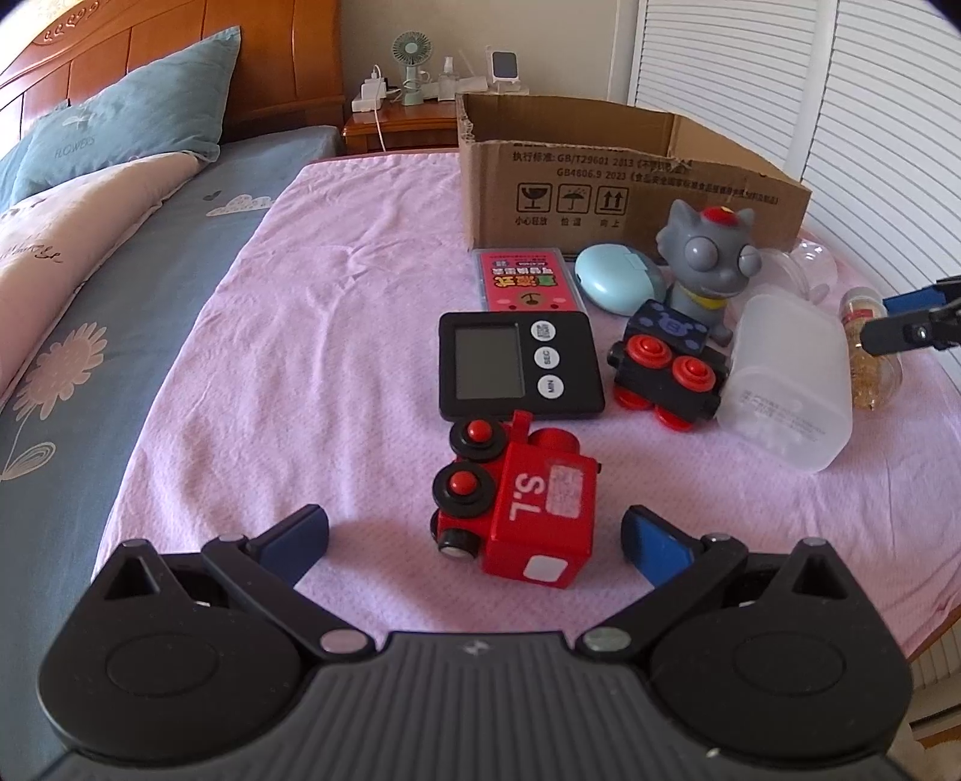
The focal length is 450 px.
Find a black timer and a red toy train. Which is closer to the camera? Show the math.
Black timer: pixel (502, 361), depth ≈ 18.9 cm
Red toy train: pixel (515, 497), depth ≈ 12.7 cm
Compare the depths: 12.7 < 18.9
Closer: red toy train
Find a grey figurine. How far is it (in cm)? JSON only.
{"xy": [709, 253], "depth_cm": 18.7}
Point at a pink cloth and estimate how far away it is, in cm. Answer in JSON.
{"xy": [298, 392], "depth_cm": 19.6}
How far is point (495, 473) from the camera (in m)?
0.137
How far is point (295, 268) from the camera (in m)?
0.270
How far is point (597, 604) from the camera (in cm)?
13.1
